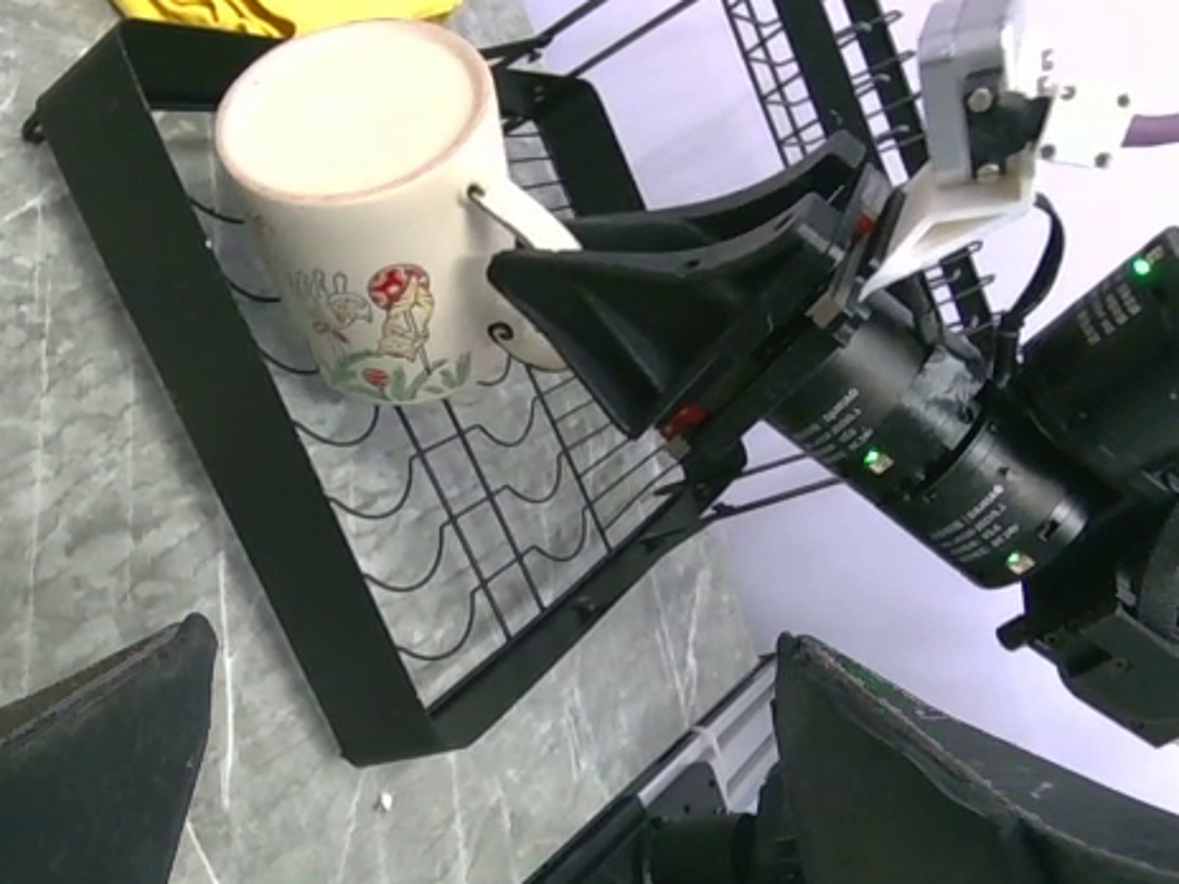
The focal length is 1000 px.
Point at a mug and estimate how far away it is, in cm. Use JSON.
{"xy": [362, 146], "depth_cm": 34.2}
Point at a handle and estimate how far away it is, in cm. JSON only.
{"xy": [529, 222], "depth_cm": 34.3}
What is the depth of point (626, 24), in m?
0.774
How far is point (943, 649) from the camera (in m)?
0.748
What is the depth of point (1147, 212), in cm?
63.0
